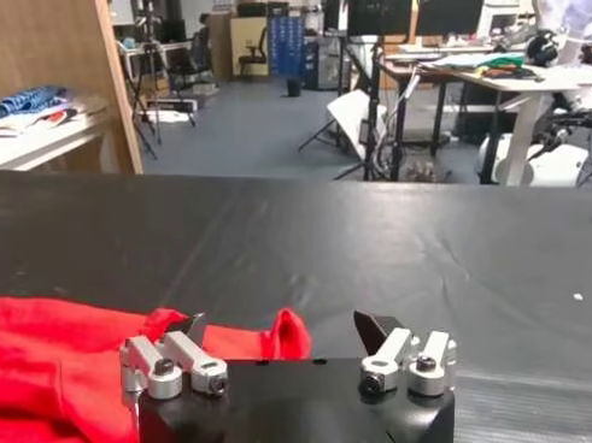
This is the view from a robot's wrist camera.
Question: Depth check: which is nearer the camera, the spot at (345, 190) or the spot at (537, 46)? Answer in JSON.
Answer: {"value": "spot at (345, 190)"}

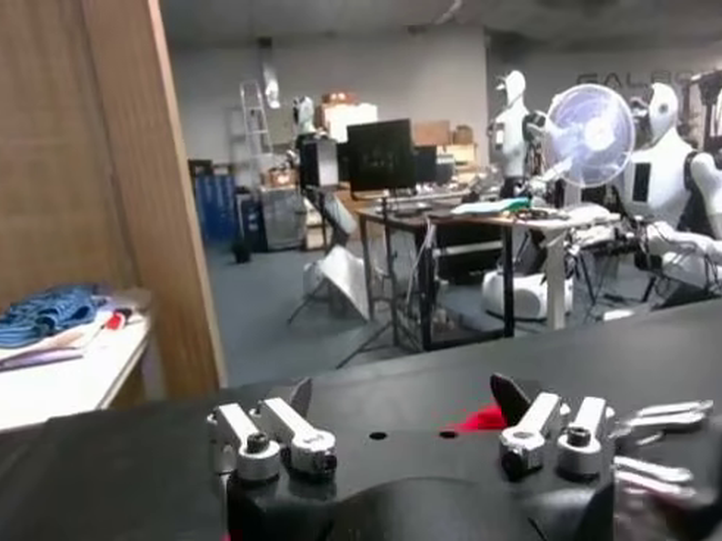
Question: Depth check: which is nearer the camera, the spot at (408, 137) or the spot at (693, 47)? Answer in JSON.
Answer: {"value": "spot at (408, 137)"}

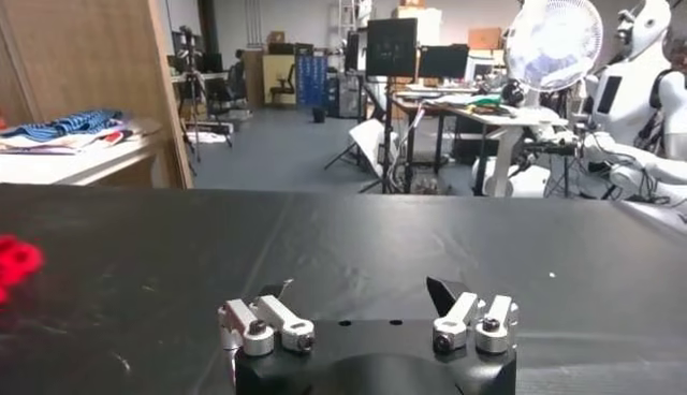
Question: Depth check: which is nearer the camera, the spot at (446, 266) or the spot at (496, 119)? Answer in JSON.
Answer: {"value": "spot at (446, 266)"}

